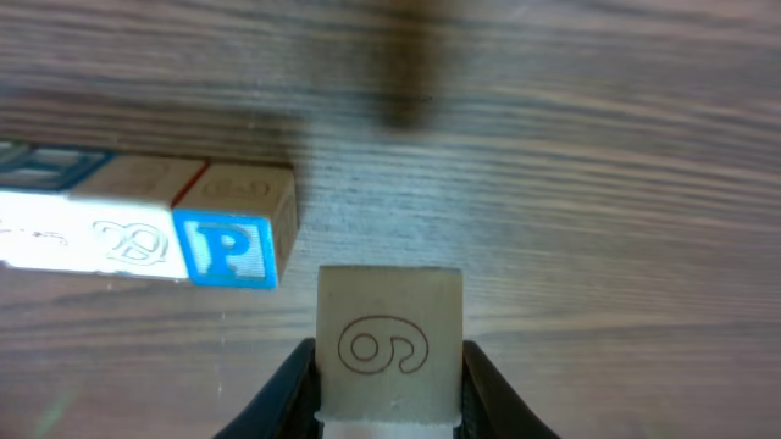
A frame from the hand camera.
### What's the camera's distance to the cream pretzel-marked block at (123, 199)?
11.5cm

### How wide must the gripper open to fit around the blue-edged block at (226, 239)?
2.8cm

### How far into the scene is the blue-edged block at (226, 239), counting from the camera?
11.9cm

